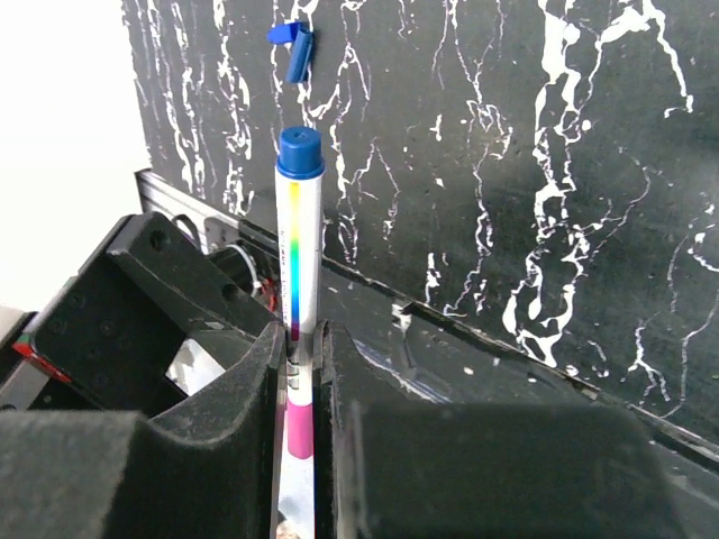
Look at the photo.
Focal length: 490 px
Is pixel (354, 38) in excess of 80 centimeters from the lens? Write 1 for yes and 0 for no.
0
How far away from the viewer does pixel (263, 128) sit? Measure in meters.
It's 0.451 meters away.
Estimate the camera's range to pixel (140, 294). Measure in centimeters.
17.1 centimeters from the camera.
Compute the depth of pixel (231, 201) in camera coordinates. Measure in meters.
I'd estimate 0.542 meters.
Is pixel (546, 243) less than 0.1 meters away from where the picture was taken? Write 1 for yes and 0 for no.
0
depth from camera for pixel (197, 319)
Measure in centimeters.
17.7 centimeters.
